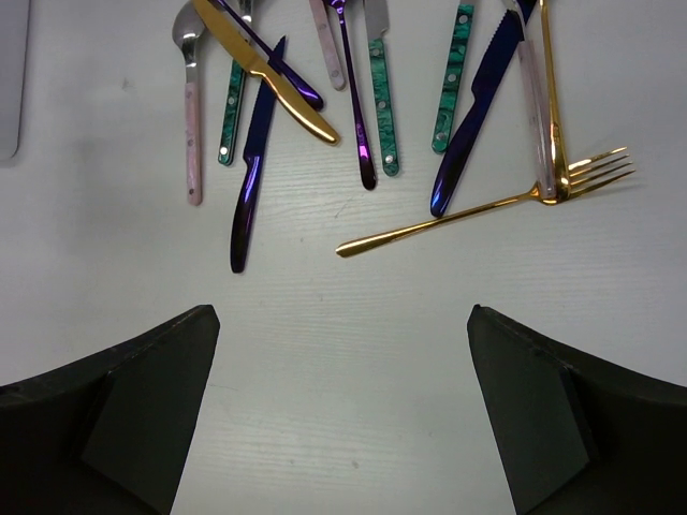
In terms of horizontal position, does the blue knife at [507, 38] sit left of the gripper?
a) Yes b) No
=> b)
Hey, the place where the blue knife at [507, 38] is: how would the purple handle at [368, 176] have to move to get there, in the camera's left/right, up/down and forward/back?
a) left by 10.2 cm; up by 9.9 cm; back by 2.4 cm b) left by 10.2 cm; down by 9.9 cm; back by 2.4 cm c) right by 10.2 cm; down by 9.9 cm; back by 2.4 cm d) right by 10.2 cm; up by 9.9 cm; back by 2.4 cm
=> d)
Relative to the gold fork at [587, 172], is the purple handle at [368, 176] on the left or the right in the image?
a) left b) right
=> a)
Looking at this image, if the gripper moves 33 cm forward, will the fingertips stop short of the gold fork at [587, 172]?
a) No b) Yes
=> a)
